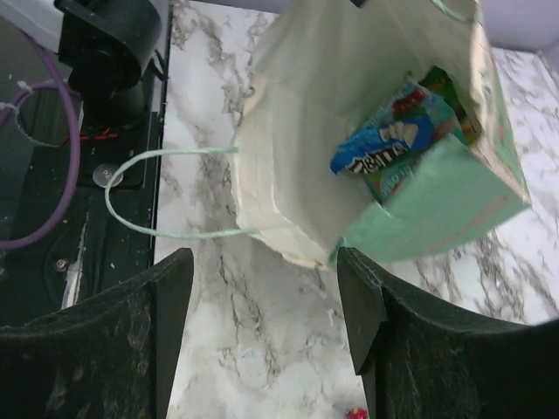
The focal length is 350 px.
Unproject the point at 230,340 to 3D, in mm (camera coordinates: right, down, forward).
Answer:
(-47, 121, 319)

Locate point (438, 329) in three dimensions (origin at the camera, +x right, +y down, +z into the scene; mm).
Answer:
(28, 21, 60)

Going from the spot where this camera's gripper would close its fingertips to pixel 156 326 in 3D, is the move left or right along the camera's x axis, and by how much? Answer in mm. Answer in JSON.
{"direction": "left", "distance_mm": 31}

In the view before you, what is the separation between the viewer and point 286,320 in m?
0.338

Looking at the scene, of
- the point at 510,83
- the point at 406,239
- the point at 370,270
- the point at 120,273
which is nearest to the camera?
the point at 370,270

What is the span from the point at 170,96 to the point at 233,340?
0.304m

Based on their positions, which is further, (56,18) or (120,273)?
(120,273)

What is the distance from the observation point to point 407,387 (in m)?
0.074

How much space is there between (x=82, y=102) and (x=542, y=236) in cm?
61.1

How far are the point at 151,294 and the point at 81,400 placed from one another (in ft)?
0.116

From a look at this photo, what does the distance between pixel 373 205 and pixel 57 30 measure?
286mm

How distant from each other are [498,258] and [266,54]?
14.82 inches

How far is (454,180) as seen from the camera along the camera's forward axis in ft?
0.629

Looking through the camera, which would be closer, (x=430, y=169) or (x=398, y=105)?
(x=430, y=169)

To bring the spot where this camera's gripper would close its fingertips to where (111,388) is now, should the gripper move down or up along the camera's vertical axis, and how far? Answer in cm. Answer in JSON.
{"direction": "down", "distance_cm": 2.1}

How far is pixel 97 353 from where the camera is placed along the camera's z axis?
6.9 cm

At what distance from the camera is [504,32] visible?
673mm

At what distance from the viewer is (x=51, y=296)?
0.300 metres

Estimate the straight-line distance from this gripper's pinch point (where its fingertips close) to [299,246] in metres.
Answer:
0.118

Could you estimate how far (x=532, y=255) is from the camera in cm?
44.4

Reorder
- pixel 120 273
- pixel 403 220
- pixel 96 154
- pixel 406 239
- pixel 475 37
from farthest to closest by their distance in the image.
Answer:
pixel 96 154 → pixel 120 273 → pixel 406 239 → pixel 403 220 → pixel 475 37

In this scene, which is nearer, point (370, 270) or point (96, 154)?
point (370, 270)

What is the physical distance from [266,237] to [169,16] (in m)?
0.420

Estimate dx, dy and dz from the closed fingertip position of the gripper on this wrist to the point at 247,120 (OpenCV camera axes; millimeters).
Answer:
(-20, -90, 123)

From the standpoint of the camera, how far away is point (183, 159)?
397 mm

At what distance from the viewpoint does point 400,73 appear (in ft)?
1.264

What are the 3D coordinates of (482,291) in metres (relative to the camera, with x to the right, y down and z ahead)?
(0.238, 0.096, 0.403)
